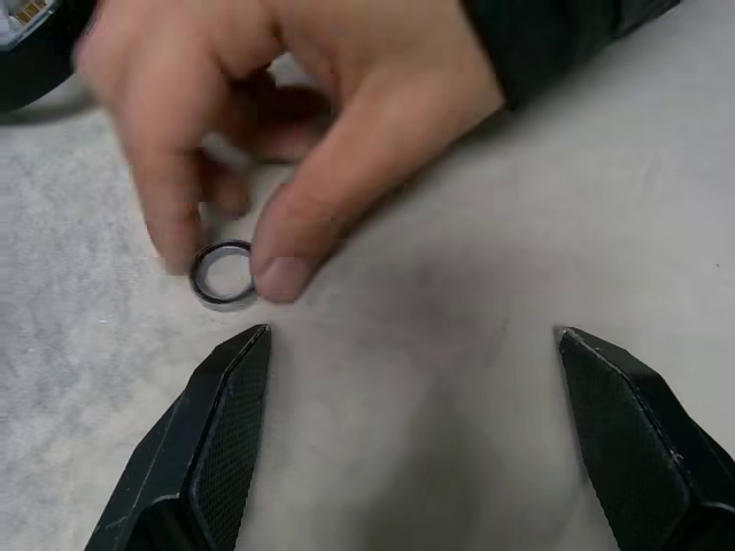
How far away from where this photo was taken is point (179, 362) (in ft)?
0.37

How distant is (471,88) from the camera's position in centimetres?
9.1

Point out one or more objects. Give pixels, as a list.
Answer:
- small metal ring (224,273)

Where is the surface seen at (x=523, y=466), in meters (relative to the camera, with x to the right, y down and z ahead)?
(0.035, 0.042, 0.098)

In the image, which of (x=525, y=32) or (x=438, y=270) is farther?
(x=438, y=270)

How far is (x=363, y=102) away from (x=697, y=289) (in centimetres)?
9.9

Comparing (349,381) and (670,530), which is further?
(349,381)

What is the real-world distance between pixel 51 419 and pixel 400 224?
0.10m

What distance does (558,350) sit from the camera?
11.2 centimetres

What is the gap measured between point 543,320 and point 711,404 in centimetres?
4.1

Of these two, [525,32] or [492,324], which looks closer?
[525,32]

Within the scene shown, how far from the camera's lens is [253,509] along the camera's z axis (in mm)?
95

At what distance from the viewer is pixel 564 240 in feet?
0.41

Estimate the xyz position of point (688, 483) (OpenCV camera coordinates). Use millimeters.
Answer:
(45, 29, 62)

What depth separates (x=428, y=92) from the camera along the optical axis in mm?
90

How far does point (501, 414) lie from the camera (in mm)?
104

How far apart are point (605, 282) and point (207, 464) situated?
105 millimetres

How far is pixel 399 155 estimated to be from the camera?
97 millimetres
